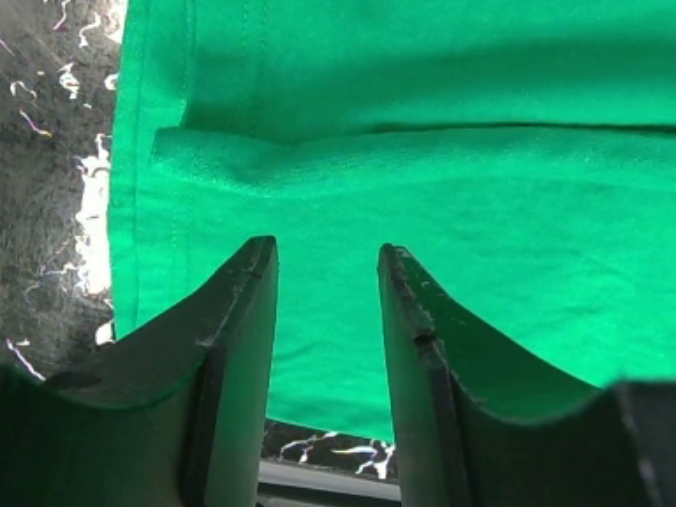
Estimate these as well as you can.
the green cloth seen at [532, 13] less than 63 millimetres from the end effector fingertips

no

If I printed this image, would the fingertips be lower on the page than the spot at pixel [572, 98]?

yes

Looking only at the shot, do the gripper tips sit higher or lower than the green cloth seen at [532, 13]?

lower

